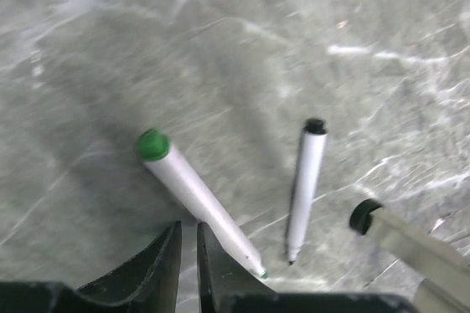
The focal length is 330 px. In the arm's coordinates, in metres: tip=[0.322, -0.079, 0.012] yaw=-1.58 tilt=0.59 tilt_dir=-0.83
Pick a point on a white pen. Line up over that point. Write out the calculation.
White pen: at (314, 133)
Spot straight below the gripper: (183, 224)
Error right in the image ≈ 0.063 m
Error up in the image ≈ 0.039 m
Image right, in the arm's axes = (cos(yaw), sin(yaw)) = (cos(-1.58), sin(-1.58)) = (-0.009, -1.000)
Image up, in the arm's axes = (-sin(yaw), cos(yaw)) = (1.000, -0.009)
Move = error right × image right + error up × image up = 0.063 × (-0.009, -1.000) + 0.039 × (1.000, -0.009) = (0.038, -0.063) m
Target = tip + move = (0.322, -0.079) + (0.038, -0.063) = (0.360, -0.142) m
Distance to move = √(0.038² + (-0.063)²) = 0.074 m
Lined up before the move (within 0.02 m)? 0.074 ≥ 0.02, so no
